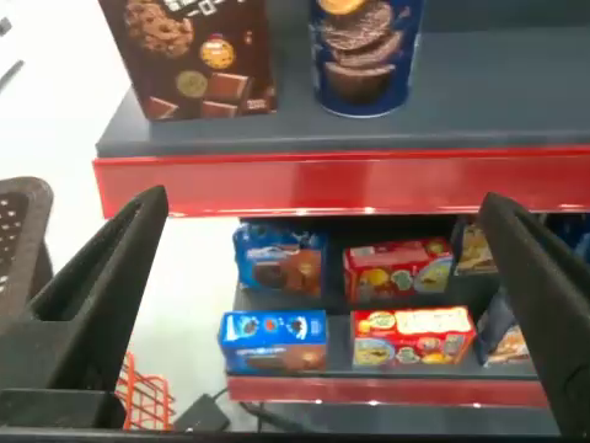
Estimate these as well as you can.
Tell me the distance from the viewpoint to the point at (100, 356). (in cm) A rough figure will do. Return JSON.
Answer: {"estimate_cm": 8}
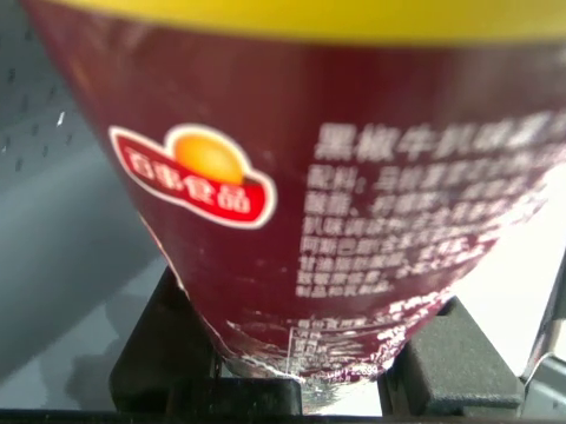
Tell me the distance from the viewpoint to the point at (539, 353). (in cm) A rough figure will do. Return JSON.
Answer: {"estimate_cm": 39}
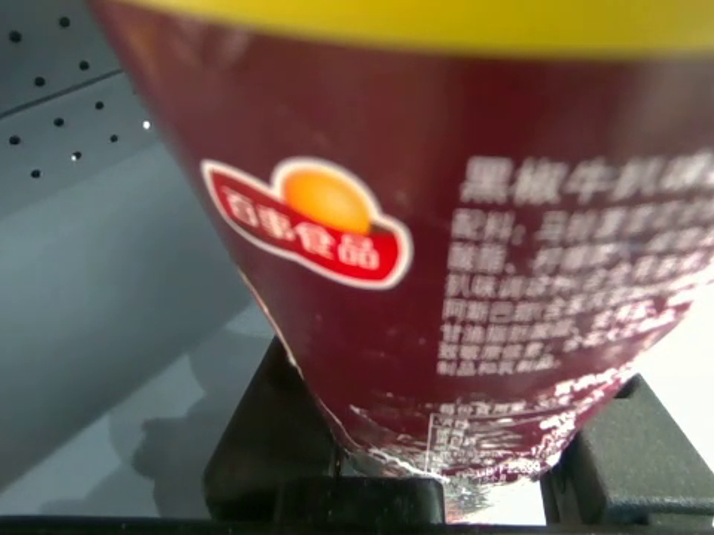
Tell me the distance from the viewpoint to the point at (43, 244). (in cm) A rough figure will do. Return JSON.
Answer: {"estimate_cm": 28}
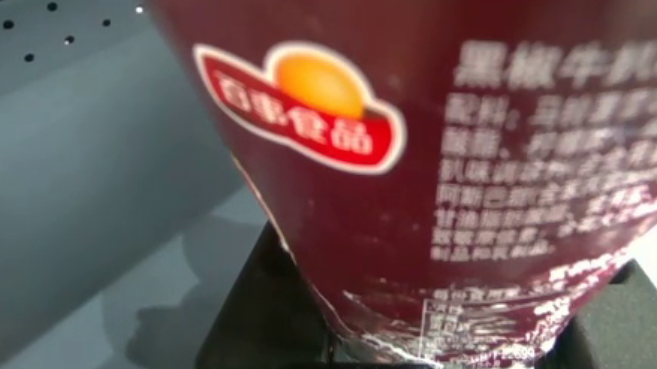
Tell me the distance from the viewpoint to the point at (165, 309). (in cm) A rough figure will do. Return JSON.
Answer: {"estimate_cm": 23}
